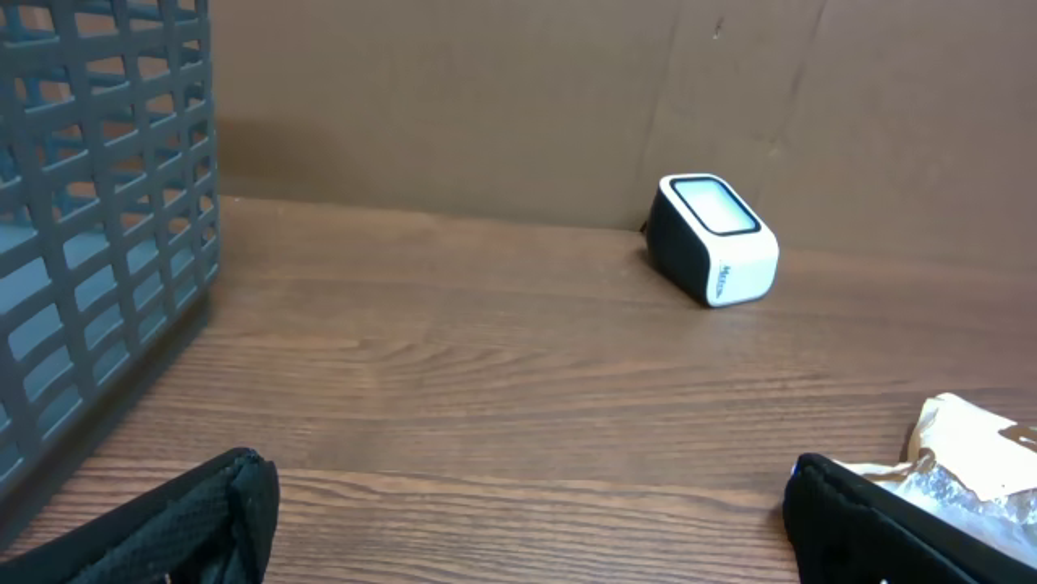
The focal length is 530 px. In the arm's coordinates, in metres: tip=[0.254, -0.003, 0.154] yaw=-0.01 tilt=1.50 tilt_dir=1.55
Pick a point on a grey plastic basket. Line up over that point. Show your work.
Grey plastic basket: at (109, 203)
Spot straight below the gripper: below the picture
Offset right in the picture: about -0.194 m
Offset up in the picture: about 0.172 m
Picture right, in the arm's axes = (cos(yaw), sin(yaw)) = (cos(-0.01), sin(-0.01)) = (1.000, -0.010)
Picture up, in the arm's axes = (-sin(yaw), cos(yaw)) = (0.010, 1.000)
Move = offset right * picture right + offset up * picture up = -0.194 * (1.000, -0.010) + 0.172 * (0.010, 1.000) = (-0.192, 0.174) m
New position = tip + move = (0.254, -0.003) + (-0.192, 0.174) = (0.062, 0.171) m
Length of the move = sqrt((-0.192)^2 + 0.174^2) = 0.259 m
Already lined up (within 0.02 m)? 0.259 >= 0.02, so no
